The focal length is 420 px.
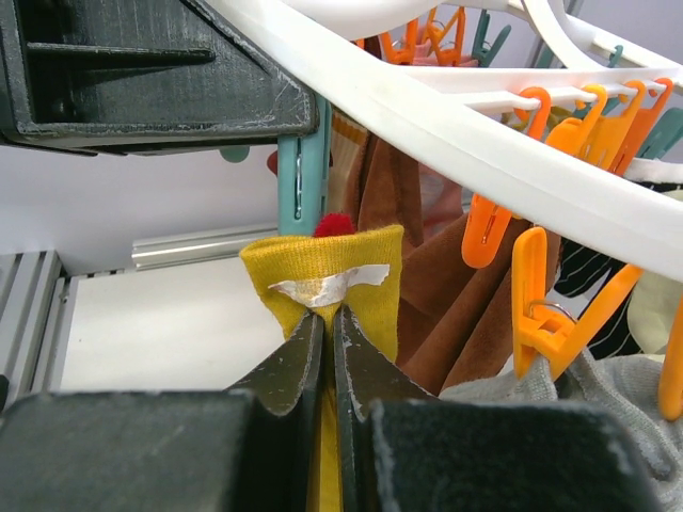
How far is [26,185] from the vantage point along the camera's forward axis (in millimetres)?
524

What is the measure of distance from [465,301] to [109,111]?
252 millimetres

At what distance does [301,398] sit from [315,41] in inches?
3.73

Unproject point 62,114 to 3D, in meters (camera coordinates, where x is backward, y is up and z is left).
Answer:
(-0.115, 0.040, 0.078)

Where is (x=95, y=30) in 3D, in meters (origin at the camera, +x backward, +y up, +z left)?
(-0.117, 0.065, 0.069)

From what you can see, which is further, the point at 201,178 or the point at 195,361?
the point at 201,178

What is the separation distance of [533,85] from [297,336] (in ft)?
0.408

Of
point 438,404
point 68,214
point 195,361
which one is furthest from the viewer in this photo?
point 68,214

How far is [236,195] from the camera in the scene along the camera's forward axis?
622 millimetres

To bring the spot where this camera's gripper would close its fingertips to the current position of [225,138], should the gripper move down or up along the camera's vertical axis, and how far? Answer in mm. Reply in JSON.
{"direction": "up", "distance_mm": 58}

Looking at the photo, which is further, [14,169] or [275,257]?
[14,169]

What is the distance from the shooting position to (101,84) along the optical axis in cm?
11.8

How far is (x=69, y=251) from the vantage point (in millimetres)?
603

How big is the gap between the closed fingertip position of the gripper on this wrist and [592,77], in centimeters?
16.5

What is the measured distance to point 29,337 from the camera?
19.26 inches

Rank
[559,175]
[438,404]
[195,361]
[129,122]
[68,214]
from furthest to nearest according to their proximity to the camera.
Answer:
[68,214], [195,361], [129,122], [559,175], [438,404]

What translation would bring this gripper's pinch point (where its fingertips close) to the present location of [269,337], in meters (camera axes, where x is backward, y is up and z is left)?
(-0.372, -0.077, 0.086)

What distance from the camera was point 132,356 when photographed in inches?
19.15

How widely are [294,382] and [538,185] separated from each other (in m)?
0.066

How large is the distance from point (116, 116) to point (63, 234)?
56.8 cm

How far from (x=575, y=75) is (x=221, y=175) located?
49.7 cm

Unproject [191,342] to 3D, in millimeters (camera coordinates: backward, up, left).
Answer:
(-507, -101, 182)

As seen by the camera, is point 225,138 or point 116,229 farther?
point 116,229

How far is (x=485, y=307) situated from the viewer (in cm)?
29.4

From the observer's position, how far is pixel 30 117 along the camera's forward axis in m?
0.110

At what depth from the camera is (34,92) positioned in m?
0.111

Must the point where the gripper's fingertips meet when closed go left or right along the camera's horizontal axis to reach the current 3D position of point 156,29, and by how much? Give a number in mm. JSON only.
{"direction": "left", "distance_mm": 50}
